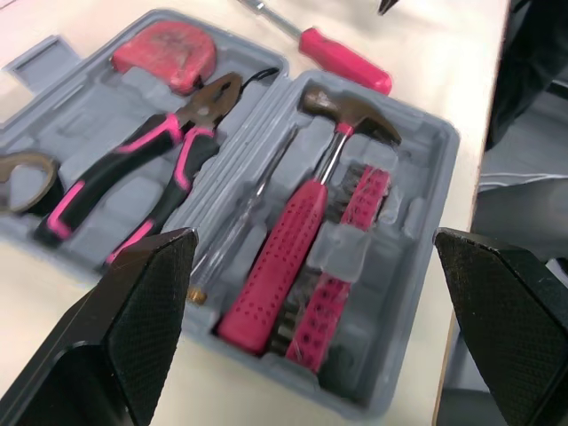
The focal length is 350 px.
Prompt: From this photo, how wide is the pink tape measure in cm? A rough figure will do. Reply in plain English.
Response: About 6 cm.

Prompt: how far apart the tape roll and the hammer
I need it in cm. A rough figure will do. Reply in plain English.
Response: Close to 16 cm.

